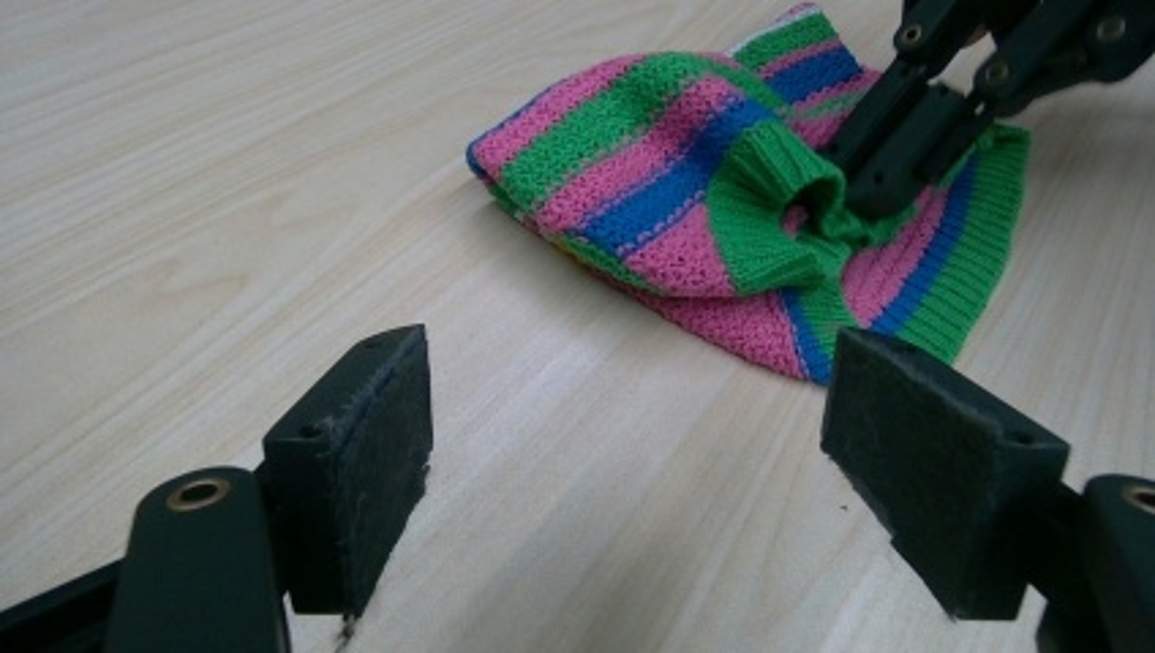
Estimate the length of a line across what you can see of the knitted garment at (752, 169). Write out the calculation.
True size: about 14.3 cm
Edge pixels: (588, 71), (983, 308)
Apparent size = sqrt((983 - 588)^2 + (308 - 71)^2) = 461 px
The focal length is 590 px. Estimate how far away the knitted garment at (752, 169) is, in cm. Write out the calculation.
Depth = focal length * true size / apparent size = 590 * 14.3 / 461 = 18.3 cm
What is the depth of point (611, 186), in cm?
17.1
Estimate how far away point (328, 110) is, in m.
0.23
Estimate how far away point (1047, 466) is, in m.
0.07
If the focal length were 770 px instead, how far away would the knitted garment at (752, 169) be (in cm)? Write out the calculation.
Depth = focal length * true size / apparent size = 770 * 14.3 / 461 = 23.9 cm
